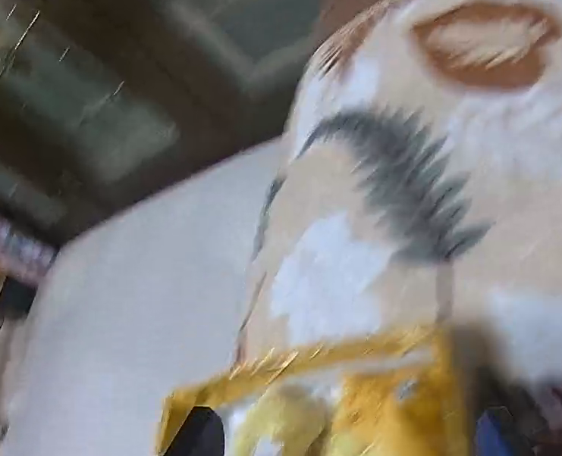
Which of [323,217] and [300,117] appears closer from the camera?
[323,217]

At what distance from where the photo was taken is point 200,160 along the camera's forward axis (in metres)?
1.474

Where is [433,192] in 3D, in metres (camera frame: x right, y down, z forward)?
(0.091, -0.023, 0.274)

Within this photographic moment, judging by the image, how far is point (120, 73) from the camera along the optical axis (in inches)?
47.95

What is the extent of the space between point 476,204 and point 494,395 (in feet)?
0.359

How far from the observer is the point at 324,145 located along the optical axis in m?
0.386

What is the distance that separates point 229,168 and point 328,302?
1137 mm

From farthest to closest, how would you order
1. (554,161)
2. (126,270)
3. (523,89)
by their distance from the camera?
(126,270), (523,89), (554,161)

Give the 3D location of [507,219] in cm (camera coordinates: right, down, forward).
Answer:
(12.0, -0.7, 23.1)

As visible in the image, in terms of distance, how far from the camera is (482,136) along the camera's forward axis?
0.272 metres

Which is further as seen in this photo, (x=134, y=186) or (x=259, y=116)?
(x=134, y=186)

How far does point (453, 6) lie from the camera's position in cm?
36.9

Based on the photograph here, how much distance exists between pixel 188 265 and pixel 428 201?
3.451 feet

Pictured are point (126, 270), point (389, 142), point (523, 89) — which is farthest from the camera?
point (126, 270)

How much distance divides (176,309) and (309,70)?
2.775 ft

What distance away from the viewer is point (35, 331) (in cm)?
185.4

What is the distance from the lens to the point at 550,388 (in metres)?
0.174

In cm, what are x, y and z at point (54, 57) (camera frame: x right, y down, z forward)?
(-66.4, -50.6, 118.2)

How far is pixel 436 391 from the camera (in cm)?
17.8

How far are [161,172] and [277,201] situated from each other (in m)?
1.237

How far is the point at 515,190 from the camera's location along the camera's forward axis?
23.6 centimetres

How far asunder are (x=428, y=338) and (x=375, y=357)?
26 mm

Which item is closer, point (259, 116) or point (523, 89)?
point (523, 89)
